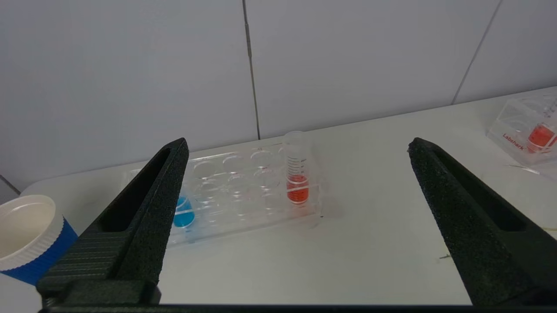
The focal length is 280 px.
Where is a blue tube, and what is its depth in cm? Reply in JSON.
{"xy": [183, 213], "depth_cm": 35.6}
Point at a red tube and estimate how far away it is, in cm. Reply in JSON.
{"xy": [297, 174], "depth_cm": 32.2}
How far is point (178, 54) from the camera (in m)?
0.382
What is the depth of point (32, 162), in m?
0.446
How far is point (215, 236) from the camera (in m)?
0.380
